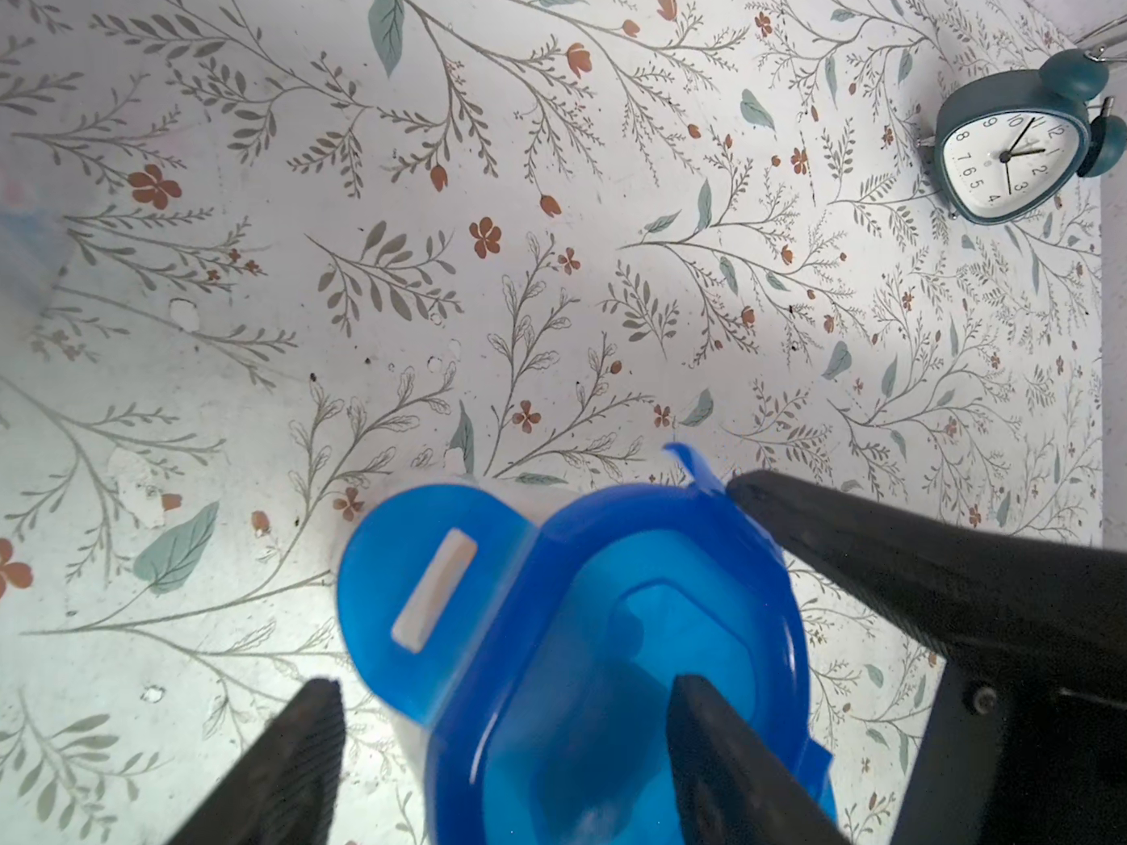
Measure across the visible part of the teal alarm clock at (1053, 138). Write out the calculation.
Physical span ~ 7.7 cm
Edges: (1019, 70), (1073, 175)
Span in pixels = sqrt((1073 - 1019)**2 + (175 - 70)**2) = 118 px
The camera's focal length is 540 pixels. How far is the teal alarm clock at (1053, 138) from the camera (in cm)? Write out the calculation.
Distance from the camera = focal length * physical span / span in pixels = 540 * 7.7 / 118 = 35.2 cm
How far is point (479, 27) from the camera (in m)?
0.24
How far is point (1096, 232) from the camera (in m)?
0.52
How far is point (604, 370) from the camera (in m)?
0.27
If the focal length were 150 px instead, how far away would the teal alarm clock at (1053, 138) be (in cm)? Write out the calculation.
Distance from the camera = focal length * physical span / span in pixels = 150 * 7.7 / 118 = 9.8 cm
